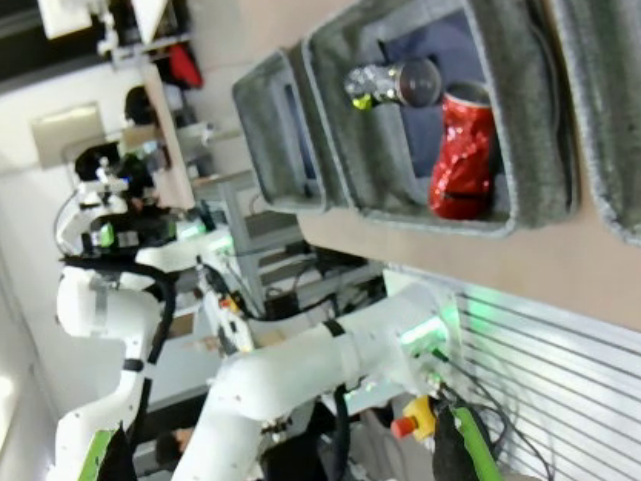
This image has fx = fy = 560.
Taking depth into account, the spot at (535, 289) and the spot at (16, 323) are 561.9cm apart.
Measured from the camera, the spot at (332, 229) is 93.6cm away.
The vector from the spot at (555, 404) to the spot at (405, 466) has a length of 304.2cm.
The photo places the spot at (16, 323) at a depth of 502.6cm.
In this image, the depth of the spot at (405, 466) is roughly 349.1cm.
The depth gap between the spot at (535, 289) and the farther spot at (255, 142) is 43.8cm.
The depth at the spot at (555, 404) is 72.9cm.
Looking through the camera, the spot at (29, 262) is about 545.4cm away.
